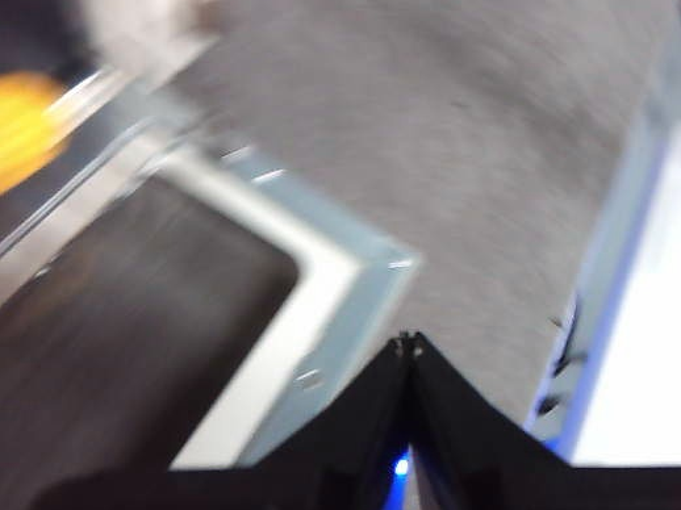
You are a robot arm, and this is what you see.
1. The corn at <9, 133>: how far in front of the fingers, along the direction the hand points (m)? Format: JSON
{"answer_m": 0.090}
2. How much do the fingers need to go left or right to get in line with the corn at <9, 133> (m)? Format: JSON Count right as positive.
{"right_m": -0.131}
